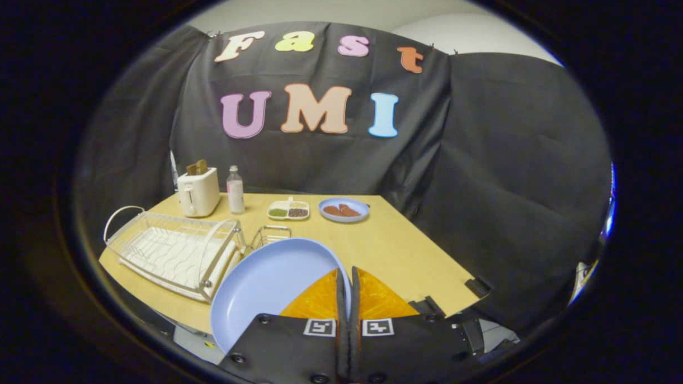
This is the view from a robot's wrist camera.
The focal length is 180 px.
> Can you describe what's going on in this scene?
A gripper with orange-yellow fingertips reaches over a light wood table set with kitchen items, including a toaster, a bottle, a dish rack and some plates. Black cloth hangs behind the table, with colorful letters spelling "Fast UMI" on it.
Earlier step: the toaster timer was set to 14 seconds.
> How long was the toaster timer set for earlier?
14 seconds
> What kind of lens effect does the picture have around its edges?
Fisheye distortion with dark, rounded edges
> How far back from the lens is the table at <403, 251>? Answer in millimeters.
Around 538mm
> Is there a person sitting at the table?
No, nobody is sitting at the table.
